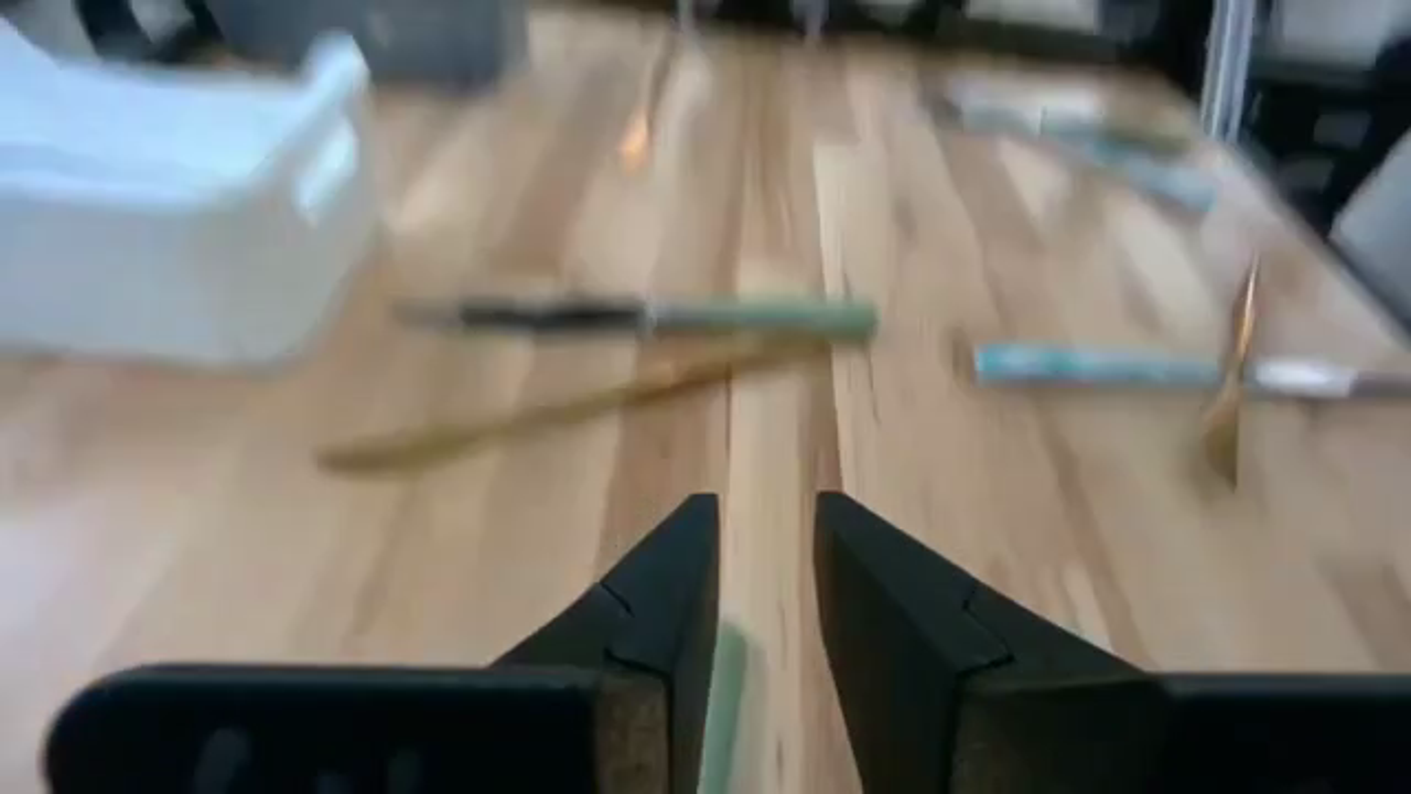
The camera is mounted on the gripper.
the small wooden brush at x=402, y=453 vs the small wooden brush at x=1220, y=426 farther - The small wooden brush at x=1220, y=426.
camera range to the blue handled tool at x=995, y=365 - 0.312 meters.
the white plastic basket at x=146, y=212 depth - 0.223 meters.
